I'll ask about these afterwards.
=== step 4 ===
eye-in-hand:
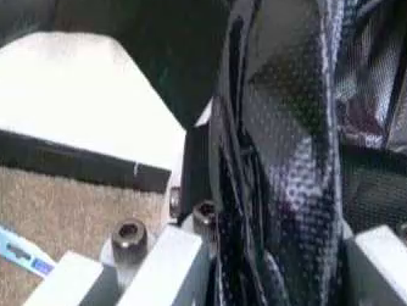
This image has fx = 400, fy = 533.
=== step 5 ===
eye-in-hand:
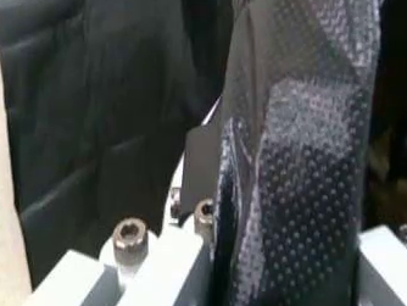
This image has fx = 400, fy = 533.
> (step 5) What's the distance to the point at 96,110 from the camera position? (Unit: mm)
approx. 366 mm
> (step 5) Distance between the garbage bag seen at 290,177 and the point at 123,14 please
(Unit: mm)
approx. 316 mm
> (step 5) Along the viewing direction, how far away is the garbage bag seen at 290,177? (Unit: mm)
approx. 77 mm
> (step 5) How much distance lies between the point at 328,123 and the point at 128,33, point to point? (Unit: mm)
approx. 319 mm
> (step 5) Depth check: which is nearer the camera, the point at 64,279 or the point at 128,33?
the point at 64,279
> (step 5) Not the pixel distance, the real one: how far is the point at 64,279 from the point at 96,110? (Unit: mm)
approx. 300 mm
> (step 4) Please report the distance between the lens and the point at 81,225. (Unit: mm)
approx. 562 mm
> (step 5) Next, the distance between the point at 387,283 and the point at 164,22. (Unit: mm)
approx. 344 mm
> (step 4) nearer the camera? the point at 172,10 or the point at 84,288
the point at 84,288
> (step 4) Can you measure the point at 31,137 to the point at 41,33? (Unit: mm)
approx. 146 mm
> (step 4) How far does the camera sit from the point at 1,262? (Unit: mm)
approx. 468 mm
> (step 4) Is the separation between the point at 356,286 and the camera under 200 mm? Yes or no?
yes
